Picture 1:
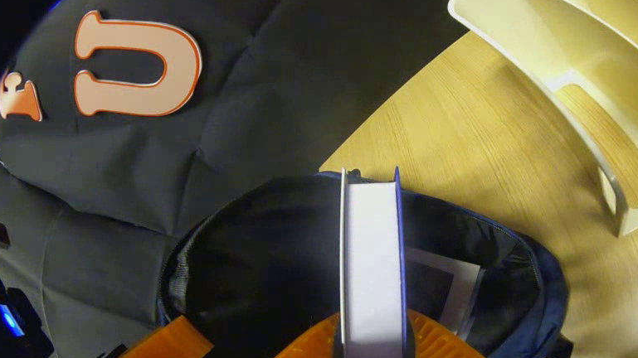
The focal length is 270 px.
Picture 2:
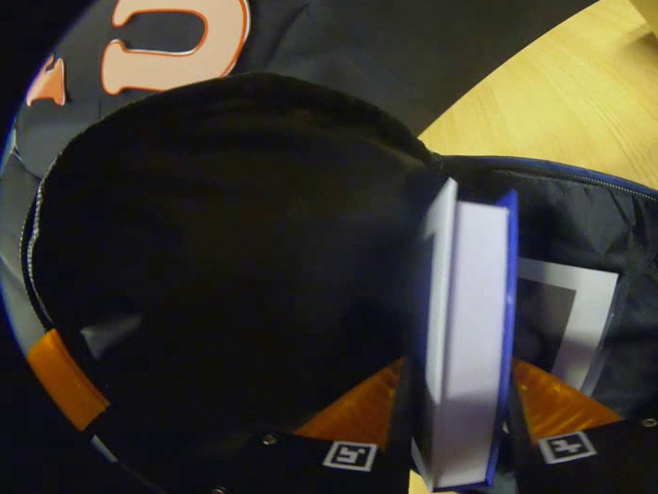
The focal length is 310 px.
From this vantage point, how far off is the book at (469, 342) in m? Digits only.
0.097

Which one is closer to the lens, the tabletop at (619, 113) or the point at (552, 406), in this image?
point at (552, 406)

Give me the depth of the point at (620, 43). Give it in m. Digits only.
0.145

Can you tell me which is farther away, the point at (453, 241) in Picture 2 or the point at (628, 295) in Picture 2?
point at (628, 295) in Picture 2

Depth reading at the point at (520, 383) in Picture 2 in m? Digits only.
0.094

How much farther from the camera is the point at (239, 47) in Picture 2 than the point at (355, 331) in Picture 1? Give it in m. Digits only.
0.237

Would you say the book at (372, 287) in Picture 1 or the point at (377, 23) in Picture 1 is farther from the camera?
point at (377, 23) in Picture 1

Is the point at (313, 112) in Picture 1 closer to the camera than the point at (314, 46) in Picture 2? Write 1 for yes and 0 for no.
0

